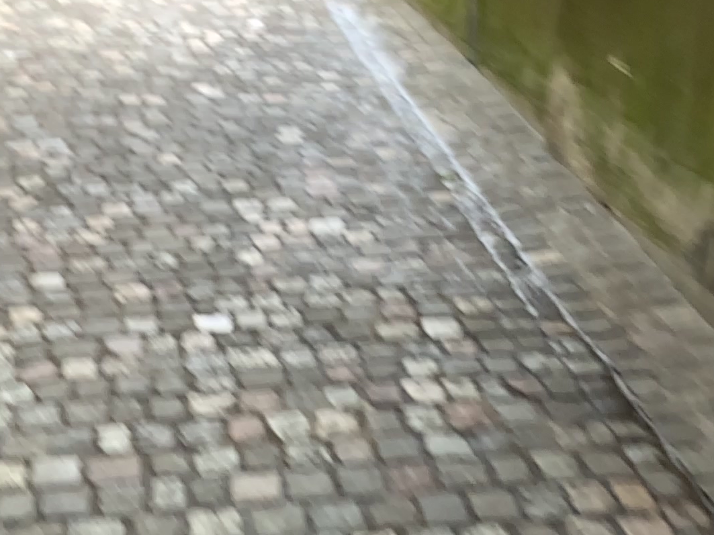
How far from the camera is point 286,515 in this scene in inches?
84.2

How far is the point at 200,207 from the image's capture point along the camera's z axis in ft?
11.7

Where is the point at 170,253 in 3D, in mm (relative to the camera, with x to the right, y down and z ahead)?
(-561, -43, 3217)

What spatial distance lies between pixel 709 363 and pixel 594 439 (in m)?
0.46

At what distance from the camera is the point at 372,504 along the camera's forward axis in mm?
2186

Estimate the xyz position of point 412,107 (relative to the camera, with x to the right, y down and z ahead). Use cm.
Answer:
(24, -71, 471)

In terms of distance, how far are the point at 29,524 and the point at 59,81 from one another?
3.22 m

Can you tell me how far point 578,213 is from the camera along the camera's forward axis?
11.8 feet

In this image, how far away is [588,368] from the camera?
270cm

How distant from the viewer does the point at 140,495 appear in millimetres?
2169

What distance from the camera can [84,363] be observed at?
2.61 m

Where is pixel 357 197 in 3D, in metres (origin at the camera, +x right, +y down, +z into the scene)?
(0.00, -0.24, 3.71)

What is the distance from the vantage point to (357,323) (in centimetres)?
287

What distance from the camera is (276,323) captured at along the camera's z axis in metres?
2.84
